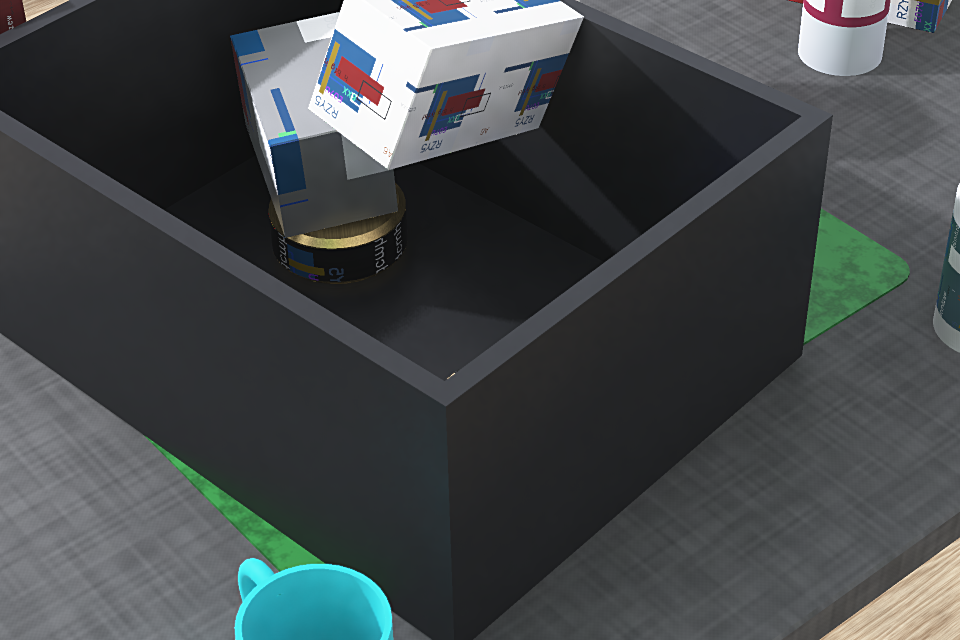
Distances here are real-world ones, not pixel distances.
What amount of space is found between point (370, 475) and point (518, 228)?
1.080 feet

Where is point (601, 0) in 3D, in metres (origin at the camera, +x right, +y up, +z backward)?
(0.091, 0.240, -1.420)

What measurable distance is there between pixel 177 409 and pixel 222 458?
0.122 ft

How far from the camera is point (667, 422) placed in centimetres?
101.1

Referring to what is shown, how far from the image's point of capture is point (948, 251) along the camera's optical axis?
3.581 ft

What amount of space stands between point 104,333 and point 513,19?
0.283 m

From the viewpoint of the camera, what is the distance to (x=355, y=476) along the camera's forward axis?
92.1 cm

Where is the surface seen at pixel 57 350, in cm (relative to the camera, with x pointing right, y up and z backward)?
(-24.4, -1.8, -109.1)

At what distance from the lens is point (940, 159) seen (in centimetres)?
126.0

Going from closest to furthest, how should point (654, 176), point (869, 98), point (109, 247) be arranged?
point (109, 247) → point (654, 176) → point (869, 98)

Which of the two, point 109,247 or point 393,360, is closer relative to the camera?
point 393,360

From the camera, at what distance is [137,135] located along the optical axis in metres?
1.174

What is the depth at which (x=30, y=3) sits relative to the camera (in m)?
3.030

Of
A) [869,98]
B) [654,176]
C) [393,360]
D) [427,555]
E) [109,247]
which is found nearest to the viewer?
[393,360]

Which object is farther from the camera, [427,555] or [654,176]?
[654,176]

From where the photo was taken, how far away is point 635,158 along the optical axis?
1.106 m

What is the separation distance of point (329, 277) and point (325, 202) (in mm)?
50

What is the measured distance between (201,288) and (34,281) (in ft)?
0.570

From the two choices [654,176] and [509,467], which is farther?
[654,176]

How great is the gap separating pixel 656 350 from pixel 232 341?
21.4 centimetres

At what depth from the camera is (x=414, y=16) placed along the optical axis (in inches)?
39.29

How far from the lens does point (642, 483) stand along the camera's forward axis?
102.1 cm

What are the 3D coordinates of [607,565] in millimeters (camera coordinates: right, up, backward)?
(67, -128, -990)
